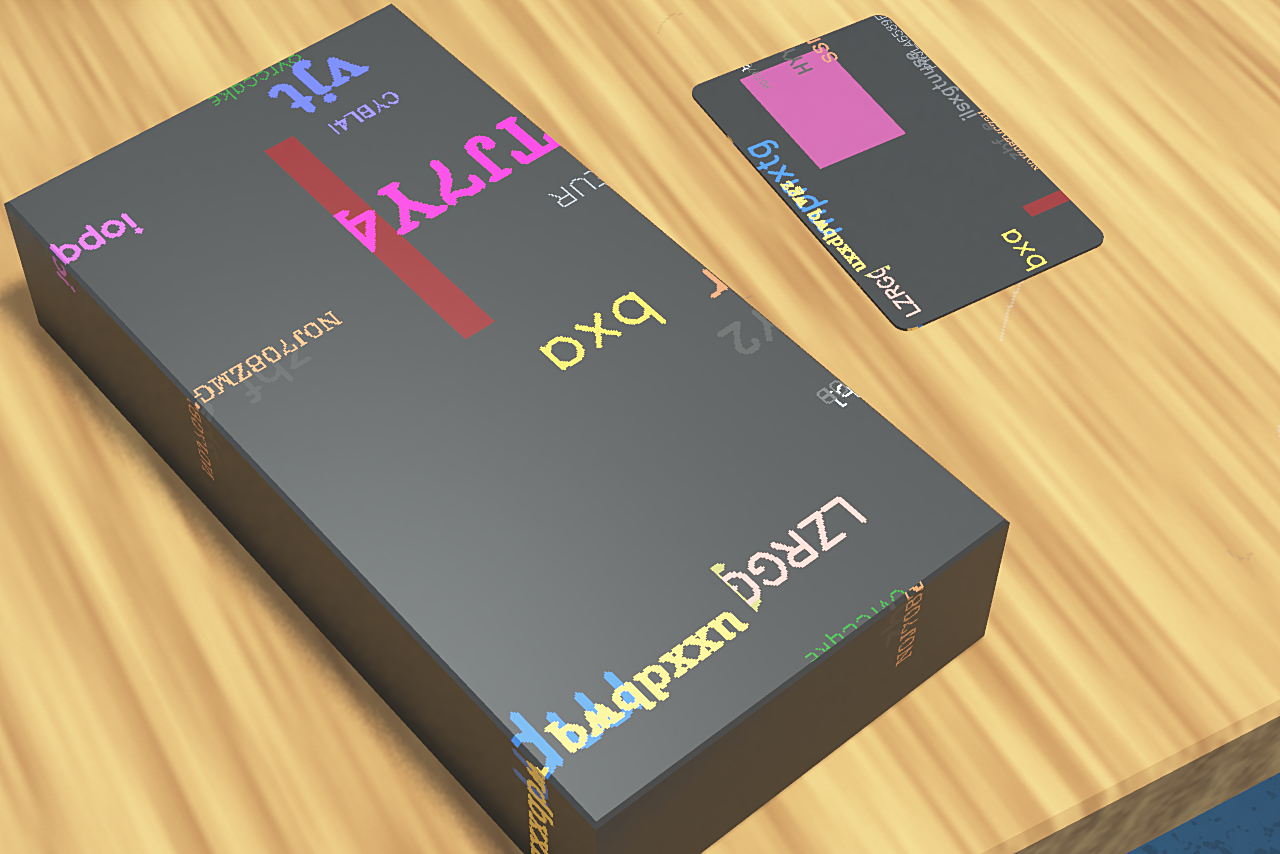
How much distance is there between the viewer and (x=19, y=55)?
0.515m

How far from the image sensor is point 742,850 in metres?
0.386

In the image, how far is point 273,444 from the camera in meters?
0.396

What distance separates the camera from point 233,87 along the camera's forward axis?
455mm

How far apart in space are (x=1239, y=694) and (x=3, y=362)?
251 millimetres

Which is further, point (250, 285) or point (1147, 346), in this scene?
point (1147, 346)

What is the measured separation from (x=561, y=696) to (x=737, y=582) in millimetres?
37

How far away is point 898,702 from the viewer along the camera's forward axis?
0.406m

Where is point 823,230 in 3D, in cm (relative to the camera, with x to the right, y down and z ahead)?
(3.9, -4.2, 48.1)

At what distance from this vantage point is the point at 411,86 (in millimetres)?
456

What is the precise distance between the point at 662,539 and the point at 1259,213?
179mm

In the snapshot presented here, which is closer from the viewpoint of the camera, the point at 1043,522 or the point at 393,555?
the point at 393,555

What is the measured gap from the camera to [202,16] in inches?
20.65

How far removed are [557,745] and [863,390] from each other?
0.126 metres

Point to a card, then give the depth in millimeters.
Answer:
[896, 171], 492 millimeters

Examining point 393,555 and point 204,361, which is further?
point 204,361

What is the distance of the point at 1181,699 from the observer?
1.335 feet

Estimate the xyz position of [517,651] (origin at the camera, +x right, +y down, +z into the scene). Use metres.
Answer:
(-0.020, 0.037, 0.369)
